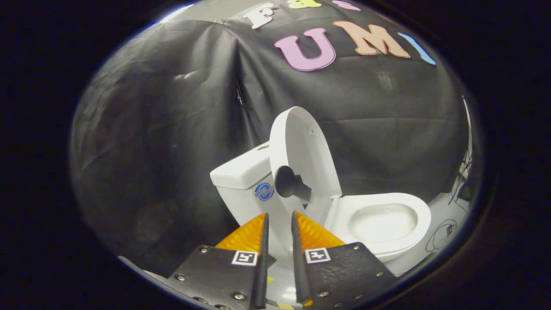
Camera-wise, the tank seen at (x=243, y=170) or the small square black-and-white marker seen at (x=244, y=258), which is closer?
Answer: small square black-and-white marker
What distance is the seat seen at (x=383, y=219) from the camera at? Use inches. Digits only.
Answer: 15
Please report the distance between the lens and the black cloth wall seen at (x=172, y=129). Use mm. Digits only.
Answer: 416
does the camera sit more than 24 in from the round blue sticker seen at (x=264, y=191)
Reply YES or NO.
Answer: NO.
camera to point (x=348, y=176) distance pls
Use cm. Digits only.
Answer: 76
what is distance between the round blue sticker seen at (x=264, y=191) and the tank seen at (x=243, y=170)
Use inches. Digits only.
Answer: 3
